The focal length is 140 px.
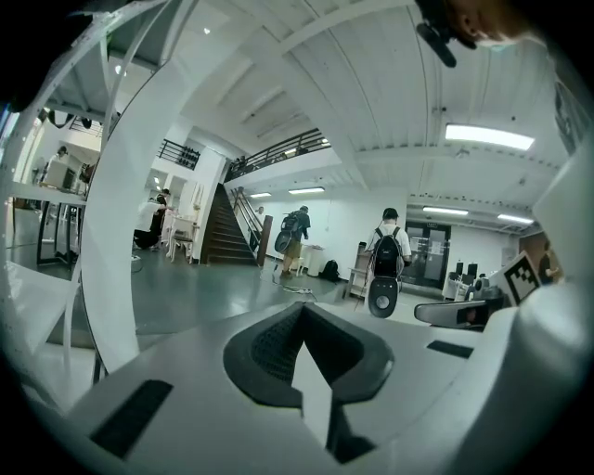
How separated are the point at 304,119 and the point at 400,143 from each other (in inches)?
189.71

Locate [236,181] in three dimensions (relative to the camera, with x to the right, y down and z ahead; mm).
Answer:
(-2436, -2128, 4962)

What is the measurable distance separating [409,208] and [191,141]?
29.750 feet

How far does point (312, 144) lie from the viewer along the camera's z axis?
11.007 ft

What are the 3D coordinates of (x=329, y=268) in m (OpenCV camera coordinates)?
(0.721, 0.785, 3.284)

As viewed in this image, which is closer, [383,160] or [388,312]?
[388,312]

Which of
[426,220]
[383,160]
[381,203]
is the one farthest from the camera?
[426,220]

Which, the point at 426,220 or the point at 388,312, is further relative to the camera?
the point at 426,220

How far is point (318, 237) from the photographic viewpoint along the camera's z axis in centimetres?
386.6

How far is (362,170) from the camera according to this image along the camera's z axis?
8.559 ft

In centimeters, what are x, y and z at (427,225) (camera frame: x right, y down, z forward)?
(469.5, -37.5, 406.6)

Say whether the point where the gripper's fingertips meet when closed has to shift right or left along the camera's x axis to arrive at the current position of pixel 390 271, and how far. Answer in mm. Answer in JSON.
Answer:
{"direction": "right", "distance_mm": 971}

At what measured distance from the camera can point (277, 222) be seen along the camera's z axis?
492.4 cm

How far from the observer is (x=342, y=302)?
2624mm

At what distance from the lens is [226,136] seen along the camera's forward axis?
17.424ft

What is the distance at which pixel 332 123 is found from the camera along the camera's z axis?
1594 millimetres

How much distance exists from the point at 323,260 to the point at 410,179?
2.873 m

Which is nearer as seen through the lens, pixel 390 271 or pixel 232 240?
pixel 390 271

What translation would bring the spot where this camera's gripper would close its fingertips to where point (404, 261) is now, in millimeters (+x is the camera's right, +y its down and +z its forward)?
(1129, 219, 1188)

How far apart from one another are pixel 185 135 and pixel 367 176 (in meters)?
7.035

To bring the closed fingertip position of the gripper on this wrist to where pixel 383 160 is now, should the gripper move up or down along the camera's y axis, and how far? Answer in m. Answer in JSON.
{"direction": "up", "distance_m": 1.321}

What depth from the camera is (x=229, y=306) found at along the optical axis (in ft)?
3.947

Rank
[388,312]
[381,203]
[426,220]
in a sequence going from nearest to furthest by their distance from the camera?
[388,312] → [381,203] → [426,220]

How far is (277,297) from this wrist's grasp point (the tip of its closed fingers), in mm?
1792

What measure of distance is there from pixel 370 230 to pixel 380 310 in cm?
219.5

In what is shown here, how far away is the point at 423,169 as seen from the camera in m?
2.036

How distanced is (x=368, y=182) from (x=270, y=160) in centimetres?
310.0
